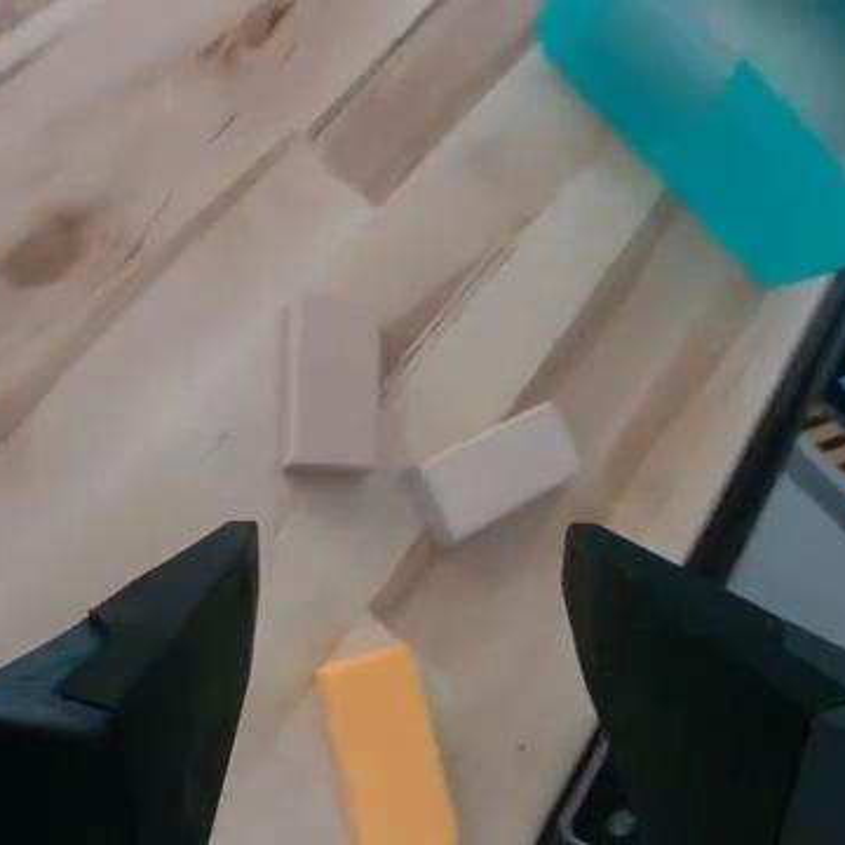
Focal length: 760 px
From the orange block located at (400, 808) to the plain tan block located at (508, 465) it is 0.116 m.
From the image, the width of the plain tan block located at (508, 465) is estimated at 0.028 m.
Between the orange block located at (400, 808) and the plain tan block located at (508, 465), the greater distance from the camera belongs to the plain tan block.
